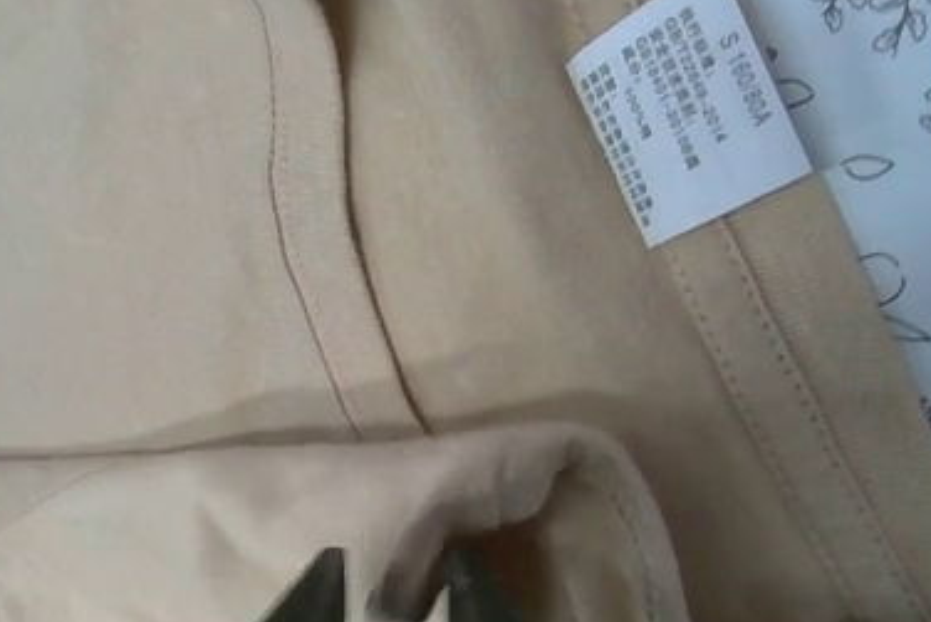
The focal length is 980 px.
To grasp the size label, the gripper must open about 27 millimeters.
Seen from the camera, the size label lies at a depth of 145 millimeters.
